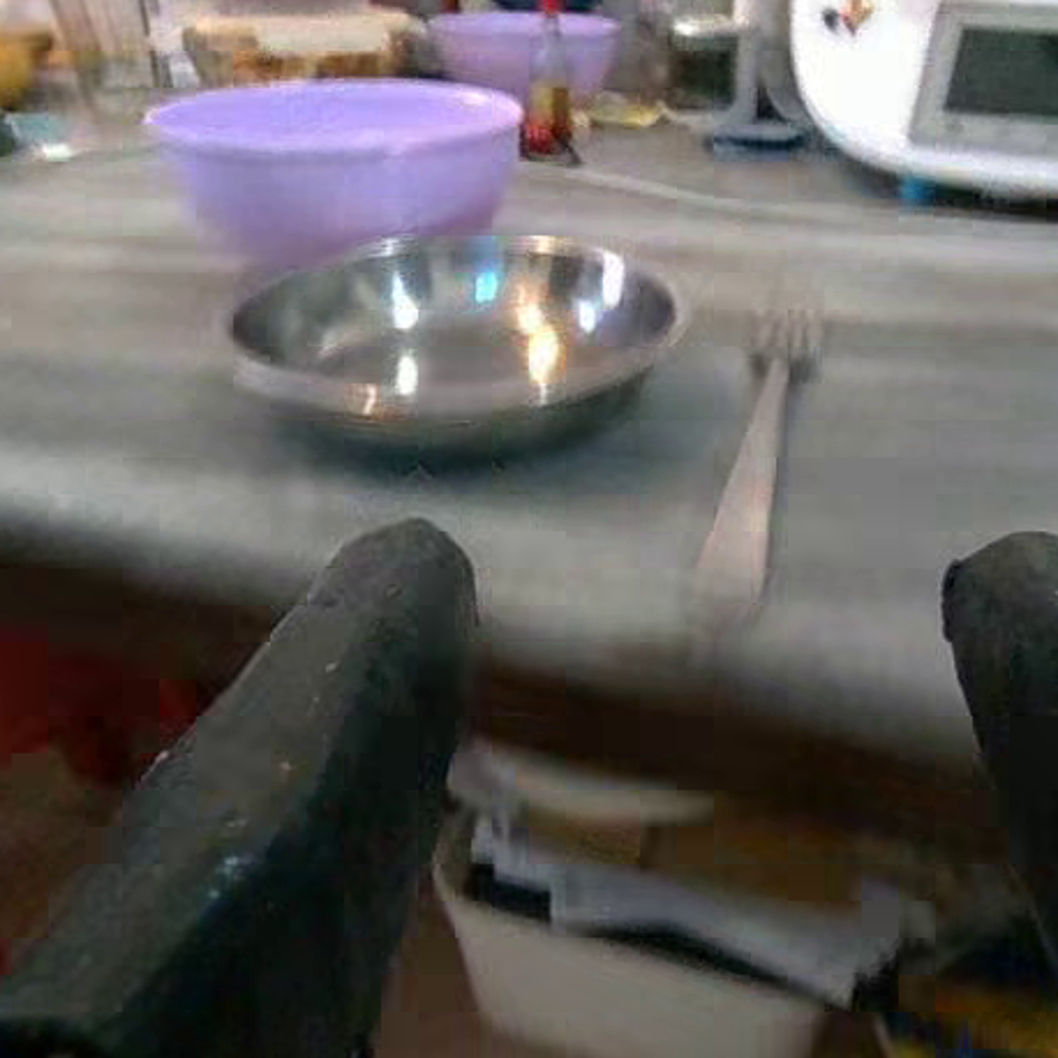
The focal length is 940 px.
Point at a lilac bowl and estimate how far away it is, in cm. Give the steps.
Location: (303, 172)
Edge pixels: (183, 185), (516, 152)
Apparent size = sqrt((516 - 183)^2 + (185 - 152)^2) = 335 px
True size ≈ 11.6 cm
Depth = focal length * true size / apparent size = 940 * 11.6 / 335 = 32.5 cm
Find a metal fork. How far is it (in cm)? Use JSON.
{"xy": [728, 576], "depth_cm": 20.9}
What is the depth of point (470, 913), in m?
0.728
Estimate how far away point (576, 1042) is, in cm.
81.3
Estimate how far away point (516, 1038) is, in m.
0.851
